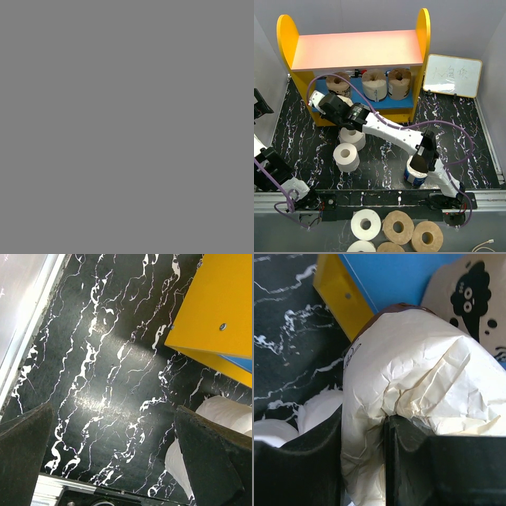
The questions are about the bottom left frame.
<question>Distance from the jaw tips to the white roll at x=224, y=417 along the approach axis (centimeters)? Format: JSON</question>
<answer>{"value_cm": 12.7}</answer>
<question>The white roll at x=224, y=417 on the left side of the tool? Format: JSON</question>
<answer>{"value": false}</answer>
